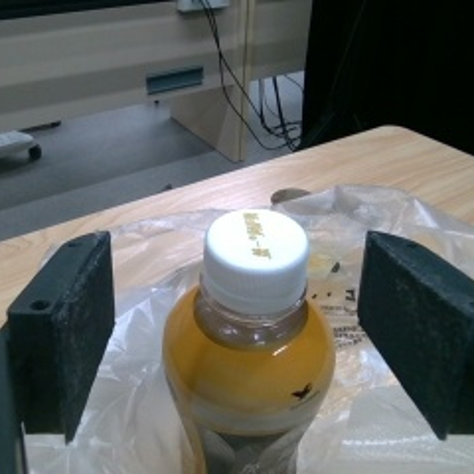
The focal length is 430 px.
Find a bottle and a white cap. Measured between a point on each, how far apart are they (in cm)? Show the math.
Bottle: at (247, 340), depth ≈ 12.6 cm
White cap: at (253, 281), depth ≈ 11.3 cm
Gap in the image plane ≈ 1.9 cm
Depth gap = 12.6 - 11.3 = 1.3 cm
Distance = sqrt(gap in the image plane^2 + depth gap^2) = sqrt(1.9^2 + 1.3^2) = 2.3 cm
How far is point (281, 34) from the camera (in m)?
1.55
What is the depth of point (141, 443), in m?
0.17
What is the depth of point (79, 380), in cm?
8.0
